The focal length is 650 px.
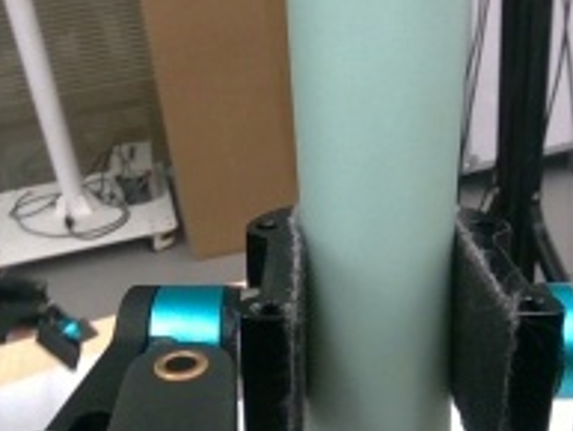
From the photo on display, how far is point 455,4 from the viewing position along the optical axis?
0.084 m

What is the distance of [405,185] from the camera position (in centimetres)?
8.7

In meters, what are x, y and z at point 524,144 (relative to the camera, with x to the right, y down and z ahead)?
(0.524, -0.157, 1.410)

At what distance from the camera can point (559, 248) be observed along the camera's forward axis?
1.956 metres

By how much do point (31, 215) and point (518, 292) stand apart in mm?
2495

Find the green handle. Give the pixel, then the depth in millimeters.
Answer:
[375, 194], 87 millimeters

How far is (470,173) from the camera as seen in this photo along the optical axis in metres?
2.221

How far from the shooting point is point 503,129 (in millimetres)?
1426

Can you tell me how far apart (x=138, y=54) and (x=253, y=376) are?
257.6cm

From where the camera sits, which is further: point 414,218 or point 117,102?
point 117,102

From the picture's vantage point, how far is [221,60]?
188.0cm

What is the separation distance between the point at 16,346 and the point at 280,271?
67.7cm

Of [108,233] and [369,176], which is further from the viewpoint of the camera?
[108,233]

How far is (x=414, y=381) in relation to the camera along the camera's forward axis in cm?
9.4

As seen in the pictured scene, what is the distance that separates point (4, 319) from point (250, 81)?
1532 mm

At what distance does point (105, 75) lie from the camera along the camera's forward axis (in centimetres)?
250.6

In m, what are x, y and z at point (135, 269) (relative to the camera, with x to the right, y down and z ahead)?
(-0.481, 0.172, 2.075)

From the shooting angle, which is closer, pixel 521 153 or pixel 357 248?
pixel 357 248
